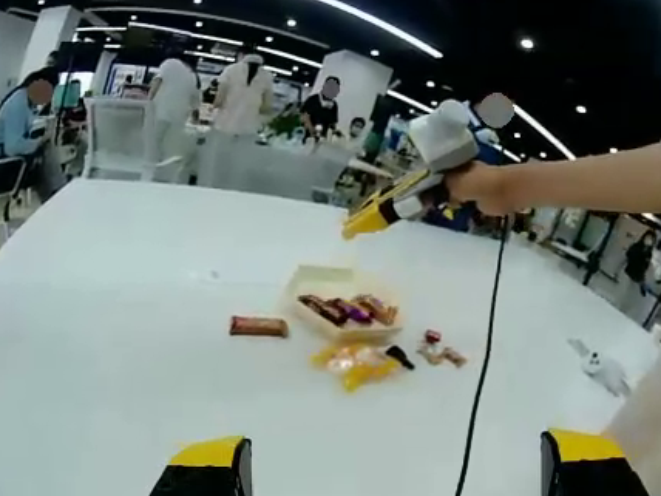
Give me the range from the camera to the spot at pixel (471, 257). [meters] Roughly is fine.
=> 1.17 m
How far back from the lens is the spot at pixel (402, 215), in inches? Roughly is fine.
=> 15 in
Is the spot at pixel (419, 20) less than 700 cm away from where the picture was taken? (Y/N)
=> Y
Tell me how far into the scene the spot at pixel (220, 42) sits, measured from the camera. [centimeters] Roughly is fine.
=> 540 cm
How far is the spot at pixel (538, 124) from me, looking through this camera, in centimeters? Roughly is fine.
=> 449 cm
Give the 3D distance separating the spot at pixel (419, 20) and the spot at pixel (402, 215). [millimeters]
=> 4477 mm
